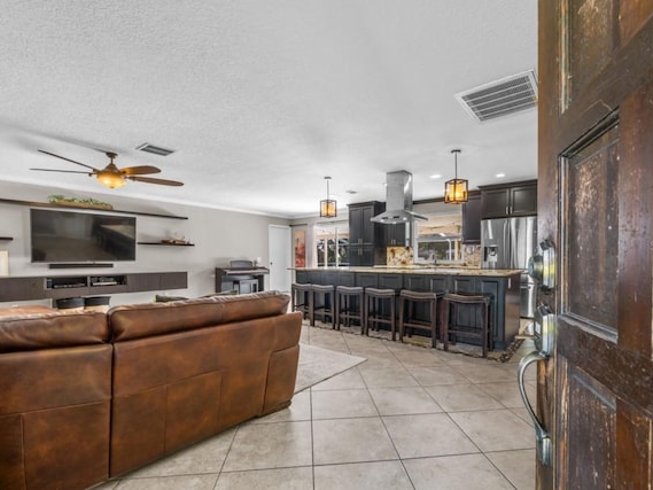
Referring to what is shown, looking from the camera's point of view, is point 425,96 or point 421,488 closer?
point 421,488

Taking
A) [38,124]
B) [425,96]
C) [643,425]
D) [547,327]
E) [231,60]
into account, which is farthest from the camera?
[38,124]

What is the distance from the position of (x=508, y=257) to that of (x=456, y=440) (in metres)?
4.24

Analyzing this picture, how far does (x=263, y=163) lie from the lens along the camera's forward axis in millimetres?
4371

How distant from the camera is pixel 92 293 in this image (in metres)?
5.54

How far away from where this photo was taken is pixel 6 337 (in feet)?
4.75

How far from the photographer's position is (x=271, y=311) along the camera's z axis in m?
2.30

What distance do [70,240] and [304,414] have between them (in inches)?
209

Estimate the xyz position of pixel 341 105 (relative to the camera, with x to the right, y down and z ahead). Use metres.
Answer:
(0.13, -1.18, 2.66)

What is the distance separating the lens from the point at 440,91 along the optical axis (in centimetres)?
241

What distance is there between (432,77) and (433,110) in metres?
0.56

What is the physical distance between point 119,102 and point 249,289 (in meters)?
5.61

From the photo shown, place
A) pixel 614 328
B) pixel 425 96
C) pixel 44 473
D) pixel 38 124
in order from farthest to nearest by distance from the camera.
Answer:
pixel 38 124 → pixel 425 96 → pixel 44 473 → pixel 614 328

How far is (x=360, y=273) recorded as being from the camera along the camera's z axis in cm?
491

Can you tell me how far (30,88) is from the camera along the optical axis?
8.05 feet

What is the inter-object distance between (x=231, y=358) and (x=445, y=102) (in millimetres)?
2538

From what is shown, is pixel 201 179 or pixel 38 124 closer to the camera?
pixel 38 124

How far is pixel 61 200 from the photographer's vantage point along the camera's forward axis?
518 cm

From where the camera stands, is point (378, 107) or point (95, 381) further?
point (378, 107)

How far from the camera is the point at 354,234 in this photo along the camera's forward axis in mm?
7281

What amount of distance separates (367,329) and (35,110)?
426cm

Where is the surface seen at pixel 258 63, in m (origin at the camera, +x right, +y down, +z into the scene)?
(-0.44, -1.20, 2.12)

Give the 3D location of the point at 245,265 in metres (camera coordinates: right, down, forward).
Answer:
(-1.94, 0.50, 7.77)
